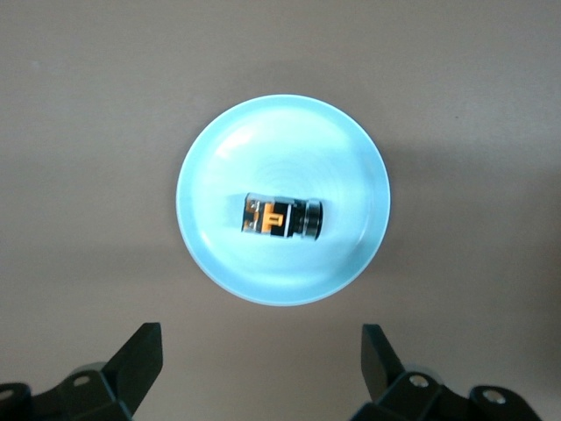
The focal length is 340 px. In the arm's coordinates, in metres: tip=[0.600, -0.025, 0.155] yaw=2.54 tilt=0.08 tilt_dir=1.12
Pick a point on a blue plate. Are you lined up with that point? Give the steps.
Blue plate: pixel (275, 145)
Spot straight below the gripper: (270, 253)
Gap right in the picture ≈ 0.008 m
Gap up in the picture ≈ 0.099 m
Picture right, in the arm's axes = (cos(yaw), sin(yaw)) = (cos(2.54), sin(2.54)) = (-0.824, 0.566)
Picture up, in the arm's axes = (-sin(yaw), cos(yaw)) = (-0.566, -0.824)
Move = gap right × picture right + gap up × picture up = 0.008 × (-0.824, 0.566) + 0.099 × (-0.566, -0.824) = (-0.063, -0.077) m
New position = tip + move = (0.600, -0.025) + (-0.063, -0.077) = (0.537, -0.102) m
Distance to move = √((-0.063)² + (-0.077)²) = 0.099 m
Lined up (within 0.02 m)? 0.099 ≥ 0.02, so no
